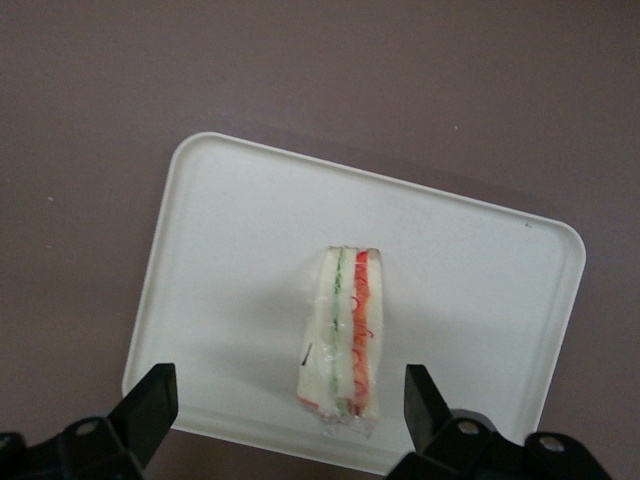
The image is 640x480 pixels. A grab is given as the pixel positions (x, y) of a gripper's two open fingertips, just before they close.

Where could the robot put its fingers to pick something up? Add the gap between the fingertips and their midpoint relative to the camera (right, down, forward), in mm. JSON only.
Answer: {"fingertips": [[298, 325], [394, 337]], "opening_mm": 77, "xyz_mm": [19, 68, 306]}

